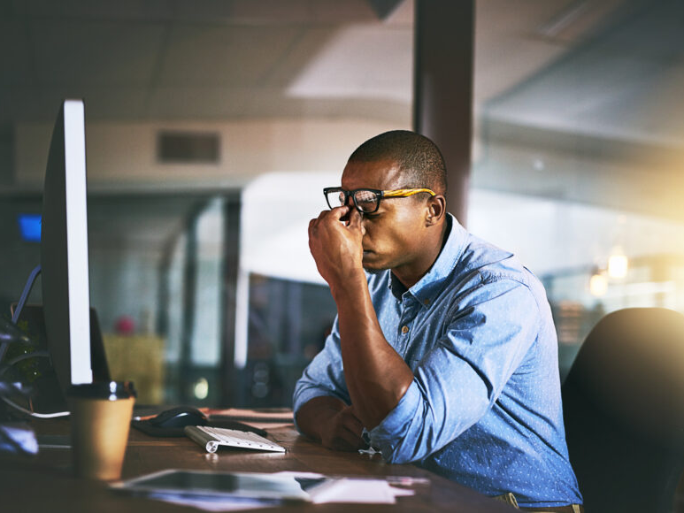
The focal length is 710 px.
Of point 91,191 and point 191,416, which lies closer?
point 191,416

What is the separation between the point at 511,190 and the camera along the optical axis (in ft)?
14.8

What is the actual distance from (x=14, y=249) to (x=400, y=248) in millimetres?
4239

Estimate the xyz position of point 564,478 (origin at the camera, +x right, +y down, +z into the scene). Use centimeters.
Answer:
(42, 41, 134)

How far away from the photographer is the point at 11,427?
102 centimetres

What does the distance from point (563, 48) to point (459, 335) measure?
3.42m

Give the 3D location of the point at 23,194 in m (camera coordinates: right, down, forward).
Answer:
(-2.29, -0.45, 5.13)

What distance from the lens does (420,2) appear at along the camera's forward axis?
11.4 ft

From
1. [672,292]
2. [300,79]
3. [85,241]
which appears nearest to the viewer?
[85,241]

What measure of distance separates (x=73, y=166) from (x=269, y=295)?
429 centimetres

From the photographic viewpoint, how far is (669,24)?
377 cm

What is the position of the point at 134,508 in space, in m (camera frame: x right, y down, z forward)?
(-0.22, 0.27, 0.77)

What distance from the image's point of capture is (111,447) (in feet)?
2.94

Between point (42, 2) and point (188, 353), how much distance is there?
260 cm

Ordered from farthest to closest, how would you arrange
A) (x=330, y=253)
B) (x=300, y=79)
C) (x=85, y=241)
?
(x=300, y=79) > (x=330, y=253) > (x=85, y=241)

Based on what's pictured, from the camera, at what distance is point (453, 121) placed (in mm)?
3446

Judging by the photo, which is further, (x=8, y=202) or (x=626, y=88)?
(x=8, y=202)

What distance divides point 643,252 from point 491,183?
1065 mm

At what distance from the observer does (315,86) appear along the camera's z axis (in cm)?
502

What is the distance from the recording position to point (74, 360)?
35.8 inches

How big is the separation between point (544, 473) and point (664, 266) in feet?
9.39

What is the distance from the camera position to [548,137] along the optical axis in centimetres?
444
